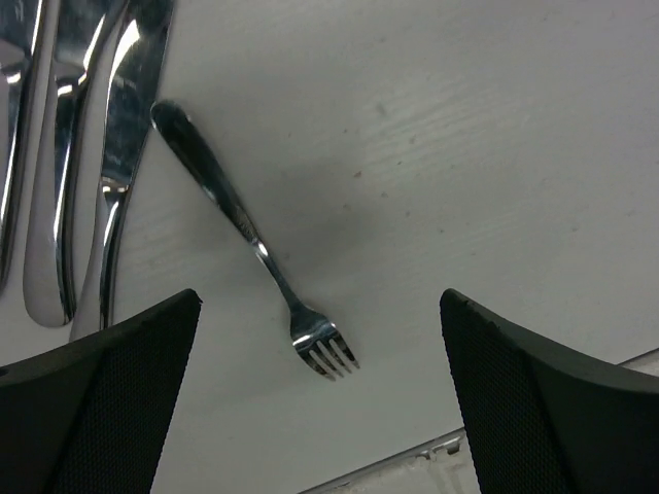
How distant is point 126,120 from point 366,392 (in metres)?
0.186

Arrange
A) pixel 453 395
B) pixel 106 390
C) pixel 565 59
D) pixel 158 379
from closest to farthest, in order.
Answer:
1. pixel 106 390
2. pixel 158 379
3. pixel 565 59
4. pixel 453 395

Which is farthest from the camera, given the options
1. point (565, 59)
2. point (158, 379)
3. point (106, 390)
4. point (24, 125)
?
point (565, 59)

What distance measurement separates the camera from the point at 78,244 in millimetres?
173

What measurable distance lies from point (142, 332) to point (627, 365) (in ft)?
0.977

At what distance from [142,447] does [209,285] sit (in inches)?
3.80

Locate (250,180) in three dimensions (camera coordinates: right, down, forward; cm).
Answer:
(-3.7, -3.0, 17.6)

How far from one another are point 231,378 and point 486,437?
0.150 m

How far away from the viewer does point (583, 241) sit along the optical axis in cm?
21.7

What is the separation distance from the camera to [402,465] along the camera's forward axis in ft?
0.863

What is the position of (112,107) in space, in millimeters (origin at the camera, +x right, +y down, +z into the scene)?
(-87, -55, 154)

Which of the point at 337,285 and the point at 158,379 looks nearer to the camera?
the point at 158,379

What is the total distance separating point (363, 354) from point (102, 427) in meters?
0.155

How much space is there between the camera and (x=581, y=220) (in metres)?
0.211

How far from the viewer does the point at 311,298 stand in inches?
8.07

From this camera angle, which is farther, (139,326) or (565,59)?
(565,59)

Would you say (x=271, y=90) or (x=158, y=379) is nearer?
(x=158, y=379)

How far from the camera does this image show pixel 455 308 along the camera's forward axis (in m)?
0.131

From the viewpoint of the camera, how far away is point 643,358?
0.263 m

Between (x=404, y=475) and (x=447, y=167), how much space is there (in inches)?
8.09

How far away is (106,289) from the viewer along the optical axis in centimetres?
18.3

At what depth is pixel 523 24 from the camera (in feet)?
0.548

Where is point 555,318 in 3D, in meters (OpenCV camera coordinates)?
(0.130, 0.041, 0.237)
